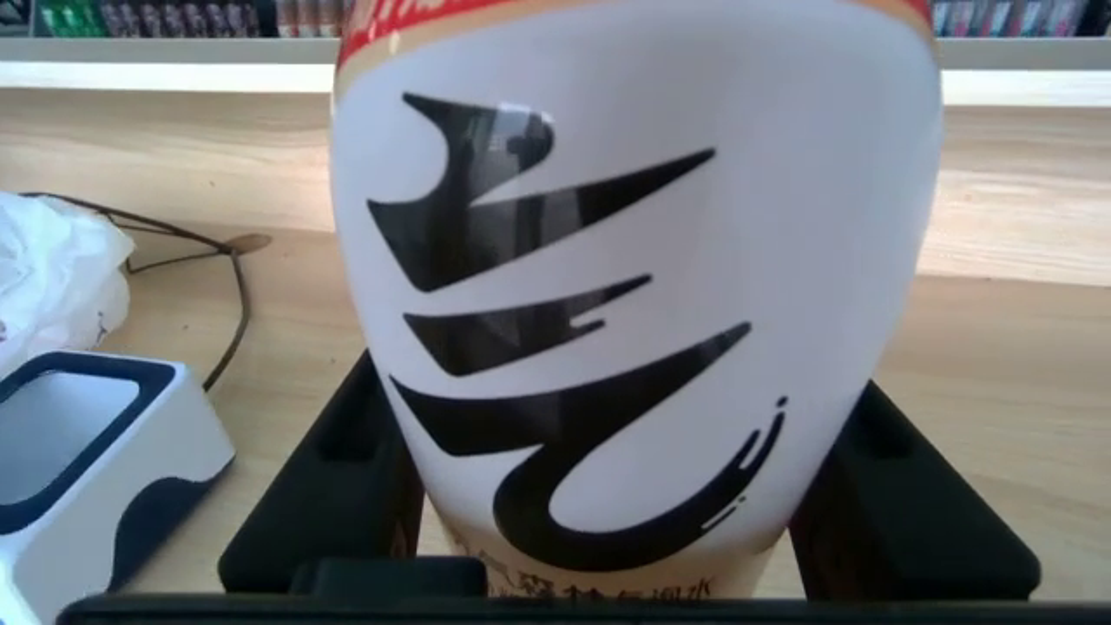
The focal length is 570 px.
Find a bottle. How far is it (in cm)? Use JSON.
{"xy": [634, 297], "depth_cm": 5.8}
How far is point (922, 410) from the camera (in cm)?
32.7
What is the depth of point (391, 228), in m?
0.062
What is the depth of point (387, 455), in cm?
8.2
